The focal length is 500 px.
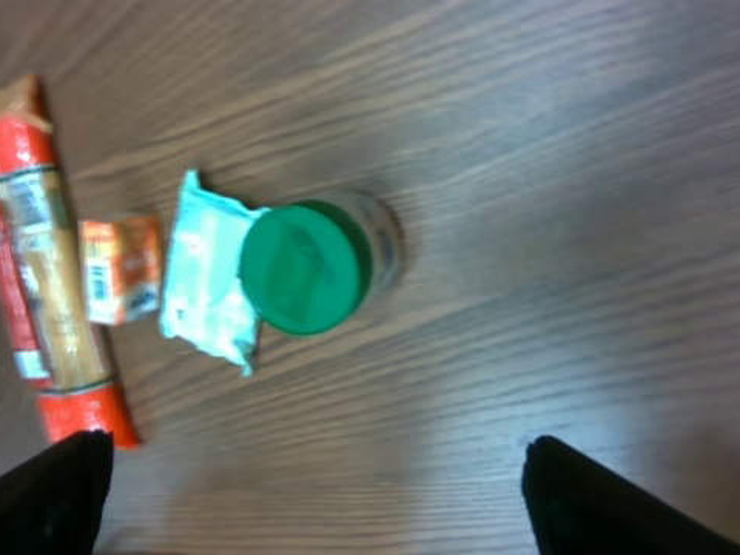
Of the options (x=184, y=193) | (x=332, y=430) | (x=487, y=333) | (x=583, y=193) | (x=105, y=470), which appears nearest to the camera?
(x=105, y=470)

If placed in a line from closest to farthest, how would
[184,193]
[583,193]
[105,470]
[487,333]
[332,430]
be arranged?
1. [105,470]
2. [583,193]
3. [487,333]
4. [184,193]
5. [332,430]

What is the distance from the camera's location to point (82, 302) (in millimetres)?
384

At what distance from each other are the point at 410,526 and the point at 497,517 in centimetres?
6.1

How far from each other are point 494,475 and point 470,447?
0.02 m

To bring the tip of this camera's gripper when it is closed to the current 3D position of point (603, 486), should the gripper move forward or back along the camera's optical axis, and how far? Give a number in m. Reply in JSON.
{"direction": "back", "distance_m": 0.020}

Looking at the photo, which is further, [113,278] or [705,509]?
[113,278]

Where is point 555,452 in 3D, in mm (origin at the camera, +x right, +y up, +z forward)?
(31, -29, 87)

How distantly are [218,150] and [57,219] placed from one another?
0.501 ft

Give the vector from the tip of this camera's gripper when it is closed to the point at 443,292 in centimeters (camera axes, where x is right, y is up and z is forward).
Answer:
(5.3, 2.6, 21.4)

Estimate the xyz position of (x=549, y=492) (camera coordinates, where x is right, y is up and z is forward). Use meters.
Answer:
(0.030, -0.037, 0.088)

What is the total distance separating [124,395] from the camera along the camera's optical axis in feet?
1.36

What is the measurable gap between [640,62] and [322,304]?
0.19 meters

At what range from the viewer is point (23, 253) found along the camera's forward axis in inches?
14.52

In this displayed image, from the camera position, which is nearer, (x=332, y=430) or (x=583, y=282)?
(x=583, y=282)

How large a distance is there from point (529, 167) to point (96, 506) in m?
0.26

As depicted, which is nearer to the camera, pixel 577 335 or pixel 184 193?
pixel 577 335

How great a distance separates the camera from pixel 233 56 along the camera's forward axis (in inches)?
12.34

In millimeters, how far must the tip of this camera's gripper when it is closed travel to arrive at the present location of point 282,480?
318

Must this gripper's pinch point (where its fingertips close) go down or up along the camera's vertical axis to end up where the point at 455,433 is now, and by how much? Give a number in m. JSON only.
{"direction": "down", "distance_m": 0.066}

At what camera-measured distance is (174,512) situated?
1.412ft

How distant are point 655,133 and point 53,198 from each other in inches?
15.81

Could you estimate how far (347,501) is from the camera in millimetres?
367

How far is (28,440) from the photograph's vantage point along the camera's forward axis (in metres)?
0.47

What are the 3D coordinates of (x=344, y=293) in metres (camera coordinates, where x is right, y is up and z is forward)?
(-0.013, -0.008, 0.236)

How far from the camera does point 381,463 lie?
13.79 inches

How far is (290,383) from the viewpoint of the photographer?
0.36 meters
